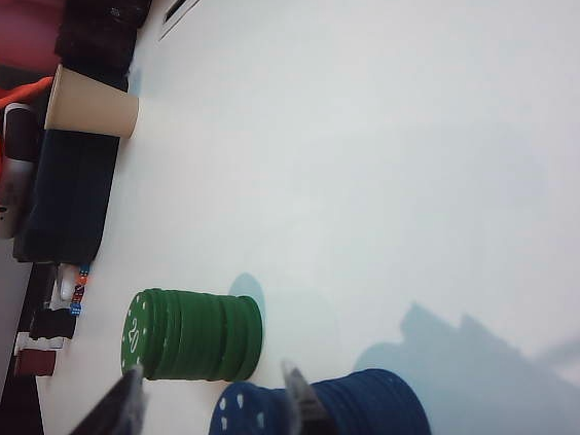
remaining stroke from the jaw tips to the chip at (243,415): 0.9 centimeters
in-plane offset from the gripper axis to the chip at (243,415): 0.5 centimeters to the right, 3.0 centimeters down
